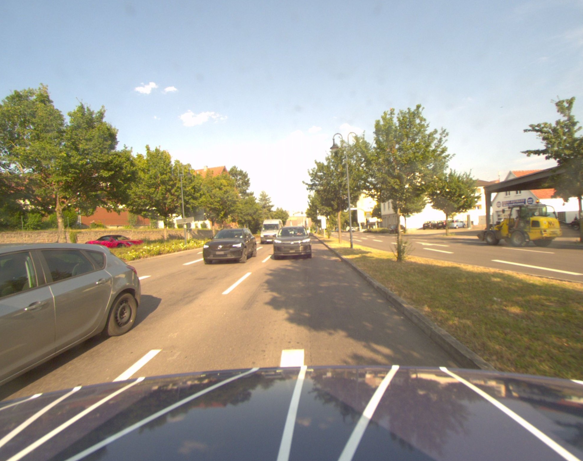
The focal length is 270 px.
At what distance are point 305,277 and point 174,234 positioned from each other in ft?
109

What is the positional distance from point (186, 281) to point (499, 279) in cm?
918

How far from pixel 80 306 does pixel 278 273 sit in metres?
6.82

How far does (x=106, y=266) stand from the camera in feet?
14.0

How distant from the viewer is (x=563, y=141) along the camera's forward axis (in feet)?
46.7

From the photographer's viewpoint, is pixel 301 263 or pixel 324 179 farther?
pixel 324 179

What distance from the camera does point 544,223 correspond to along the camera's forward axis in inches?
499

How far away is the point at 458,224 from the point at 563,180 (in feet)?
93.6

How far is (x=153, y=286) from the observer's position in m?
8.58

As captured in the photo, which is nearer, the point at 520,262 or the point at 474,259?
the point at 520,262

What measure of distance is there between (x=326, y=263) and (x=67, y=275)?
942 cm

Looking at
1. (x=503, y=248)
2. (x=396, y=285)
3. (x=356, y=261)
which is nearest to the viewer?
(x=396, y=285)

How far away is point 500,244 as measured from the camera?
49.9ft

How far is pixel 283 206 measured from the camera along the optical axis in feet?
230

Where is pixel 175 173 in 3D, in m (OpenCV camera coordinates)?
(-9.76, -4.82, 23.41)

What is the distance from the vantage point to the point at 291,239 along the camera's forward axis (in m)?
12.7

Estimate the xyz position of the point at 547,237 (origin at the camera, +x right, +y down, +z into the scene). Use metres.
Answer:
(12.39, 0.36, 12.47)

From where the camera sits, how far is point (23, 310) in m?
2.86

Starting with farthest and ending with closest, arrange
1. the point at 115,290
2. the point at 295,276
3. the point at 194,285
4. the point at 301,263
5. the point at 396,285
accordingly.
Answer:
the point at 301,263 > the point at 295,276 > the point at 194,285 > the point at 396,285 > the point at 115,290

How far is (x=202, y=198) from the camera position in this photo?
25.5 meters

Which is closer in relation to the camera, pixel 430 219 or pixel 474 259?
pixel 474 259

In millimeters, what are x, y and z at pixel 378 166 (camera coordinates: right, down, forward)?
(2701, -1975, 8216)

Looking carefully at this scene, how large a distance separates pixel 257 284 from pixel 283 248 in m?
4.46
